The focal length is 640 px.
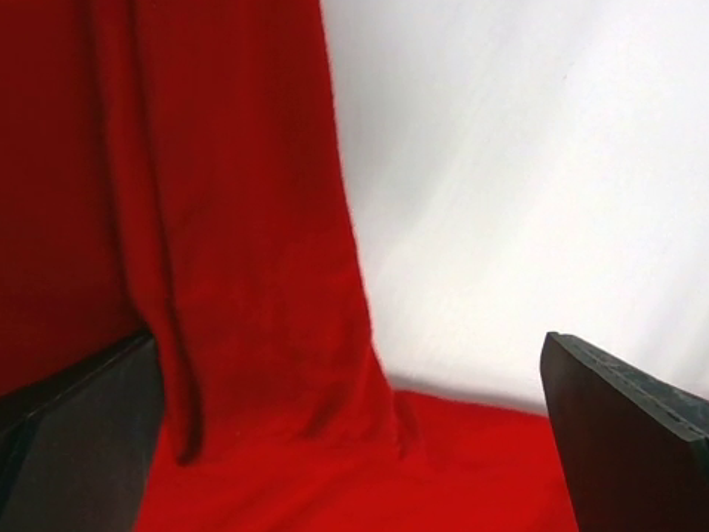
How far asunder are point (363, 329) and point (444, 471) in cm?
10.7

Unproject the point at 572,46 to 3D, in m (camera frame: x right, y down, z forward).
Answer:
(0.066, -0.066, 0.190)

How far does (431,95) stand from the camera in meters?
0.167

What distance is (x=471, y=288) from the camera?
0.701ft

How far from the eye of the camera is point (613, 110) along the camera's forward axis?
21.8cm

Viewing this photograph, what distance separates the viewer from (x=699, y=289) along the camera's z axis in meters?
0.337

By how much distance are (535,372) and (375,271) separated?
118mm

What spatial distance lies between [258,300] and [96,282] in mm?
35

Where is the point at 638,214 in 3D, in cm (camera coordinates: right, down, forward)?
(11.7, -2.1, 26.1)

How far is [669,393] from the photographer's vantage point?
10.2cm

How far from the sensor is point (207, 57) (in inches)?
4.77

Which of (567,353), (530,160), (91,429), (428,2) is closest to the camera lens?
(91,429)

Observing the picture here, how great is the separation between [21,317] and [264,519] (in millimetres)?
100

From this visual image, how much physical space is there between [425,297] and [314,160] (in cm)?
7.7

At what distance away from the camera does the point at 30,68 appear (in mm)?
108

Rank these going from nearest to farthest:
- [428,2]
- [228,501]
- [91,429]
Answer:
1. [91,429]
2. [428,2]
3. [228,501]

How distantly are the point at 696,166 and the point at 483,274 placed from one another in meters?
0.129

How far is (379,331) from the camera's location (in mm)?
196

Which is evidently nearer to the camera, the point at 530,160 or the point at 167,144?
the point at 167,144

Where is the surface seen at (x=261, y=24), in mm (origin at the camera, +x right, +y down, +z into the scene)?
(-18, -47, 123)

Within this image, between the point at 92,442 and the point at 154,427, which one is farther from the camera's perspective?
the point at 154,427

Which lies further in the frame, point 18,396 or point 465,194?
point 465,194

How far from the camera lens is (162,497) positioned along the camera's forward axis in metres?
0.161
